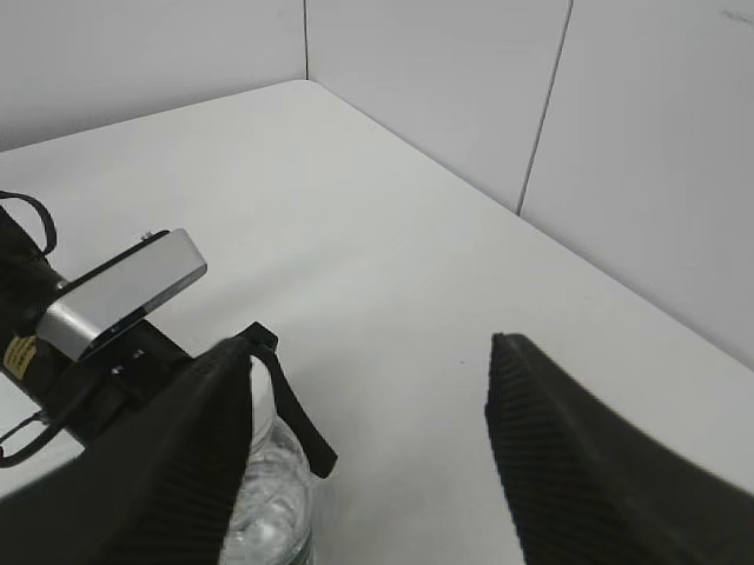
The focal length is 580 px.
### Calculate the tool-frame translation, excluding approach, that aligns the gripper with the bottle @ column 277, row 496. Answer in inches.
left: 1.5 inches / down: 4.3 inches

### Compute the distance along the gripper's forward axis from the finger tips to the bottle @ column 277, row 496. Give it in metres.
0.075 metres

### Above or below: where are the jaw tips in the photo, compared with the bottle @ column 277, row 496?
above

